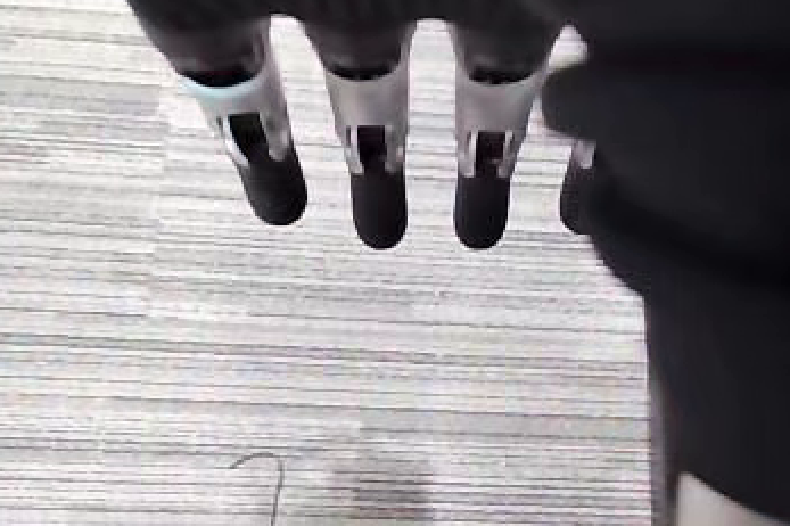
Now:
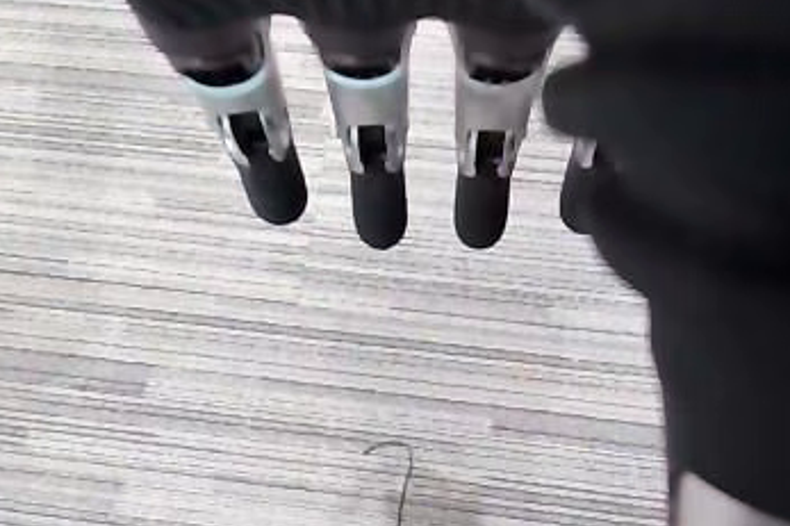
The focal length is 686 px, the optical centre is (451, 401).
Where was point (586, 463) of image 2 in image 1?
[456, 457]
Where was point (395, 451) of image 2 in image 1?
[263, 463]
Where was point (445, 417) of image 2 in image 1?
[311, 423]
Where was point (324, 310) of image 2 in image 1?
[177, 321]
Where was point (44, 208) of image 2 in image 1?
out of view
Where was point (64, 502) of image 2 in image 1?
out of view
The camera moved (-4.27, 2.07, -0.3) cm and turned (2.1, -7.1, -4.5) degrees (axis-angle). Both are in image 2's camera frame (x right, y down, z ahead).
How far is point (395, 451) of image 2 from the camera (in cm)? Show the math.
Match in image 1: (263, 463)
Lens distortion: small
With the camera's turn undone = (263, 463) rotated by (-2.1, 7.1, 4.5) degrees = (346, 475)
Shift in x = 346 - 395 = -49 px
Pixels from centre = 346 - 451 = -105 px
Depth = (focal length * move right - pixels from centre * move ahead) / shift = (686 * (-4.27) - (-105) * (-0.3)) / (-49) = (-2929.22 - 31.5) / (-49) = -2960.72 / (-49) = 60.4 cm
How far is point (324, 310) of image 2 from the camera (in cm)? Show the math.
Match in image 1: (177, 321)
Lens distortion: small
With the camera's turn undone = (177, 321) rotated by (-2.1, 7.1, 4.5) degrees = (278, 332)
Shift in x = 278 - 324 = -46 px
Pixels from centre = 278 - 451 = -173 px
Depth = (focal length * move right - pixels from centre * move ahead) / shift = (686 * (-4.27) - (-173) * (-0.3)) / (-46) = (-2929.22 - 51.9) / (-46) = -2981.12 / (-46) = 64.8 cm
